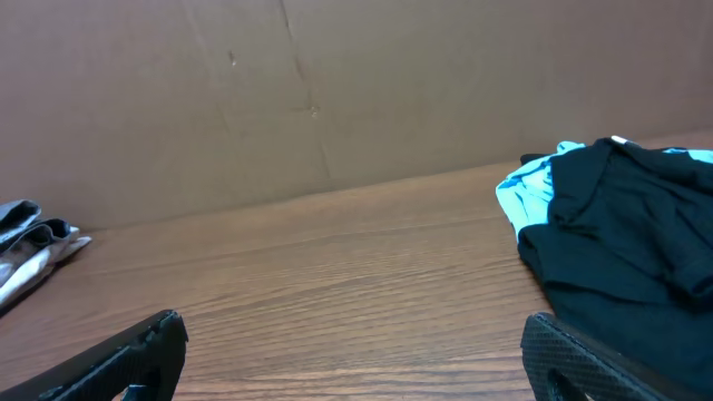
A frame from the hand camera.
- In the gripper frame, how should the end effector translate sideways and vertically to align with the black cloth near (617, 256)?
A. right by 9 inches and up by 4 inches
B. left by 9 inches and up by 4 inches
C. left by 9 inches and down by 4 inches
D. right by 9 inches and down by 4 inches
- D. right by 9 inches and down by 4 inches
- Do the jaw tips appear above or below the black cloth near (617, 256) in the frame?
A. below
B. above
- A. below
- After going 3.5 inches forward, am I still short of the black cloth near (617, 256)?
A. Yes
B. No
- A. Yes
